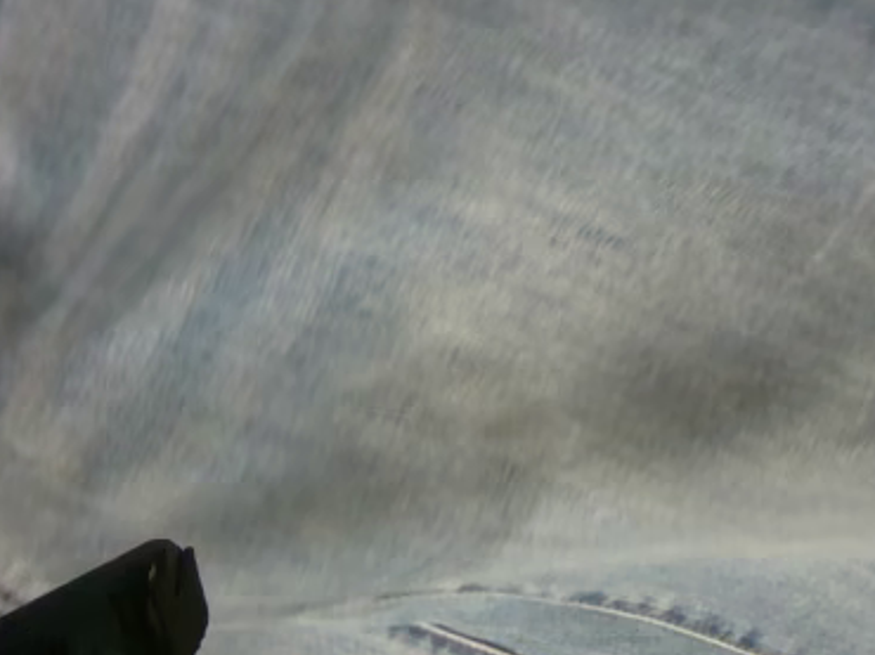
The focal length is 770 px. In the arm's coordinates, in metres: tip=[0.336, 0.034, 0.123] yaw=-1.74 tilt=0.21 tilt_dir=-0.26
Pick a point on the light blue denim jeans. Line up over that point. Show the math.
Light blue denim jeans: at (516, 256)
Going straight down, the gripper lands at: (548, 336)
Error right in the image ≈ -0.009 m
Error up in the image ≈ 0.021 m
Image right, in the arm's axes = (cos(yaw), sin(yaw)) = (cos(-1.74), sin(-1.74)) = (-0.168, -0.986)
Image up, in the arm's axes = (-sin(yaw), cos(yaw)) = (0.986, -0.168)
Move = error right · image right + error up · image up = -0.009 · (-0.168, -0.986) + 0.021 · (0.986, -0.168) = (0.022, 0.005) m
Goal = tip + move = (0.336, 0.034) + (0.022, 0.005) = (0.358, 0.039) m
Distance to move = √(0.022² + 0.005²) = 0.023 m
Lined up already (within 0.02 m)? 0.023 ≥ 0.02, so no
